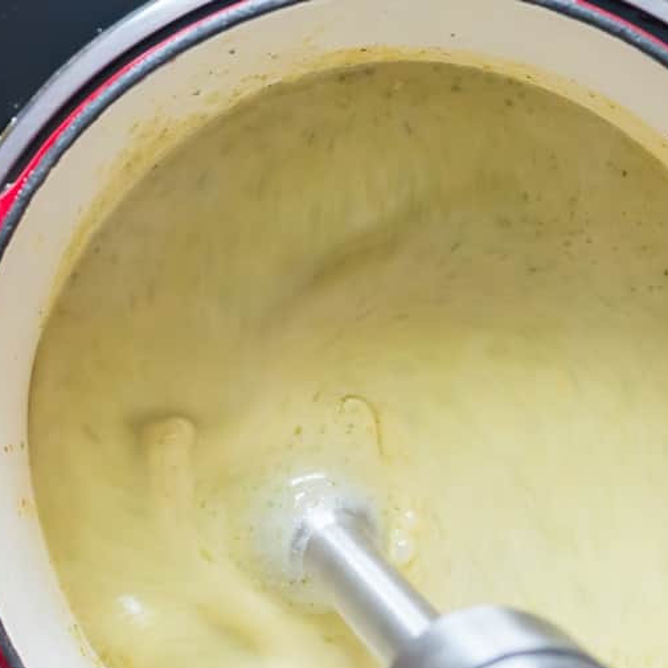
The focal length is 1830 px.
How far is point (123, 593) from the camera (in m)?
0.556
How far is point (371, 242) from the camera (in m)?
0.569
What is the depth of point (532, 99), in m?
0.552
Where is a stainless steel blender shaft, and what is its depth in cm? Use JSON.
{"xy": [364, 582], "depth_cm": 49.6}
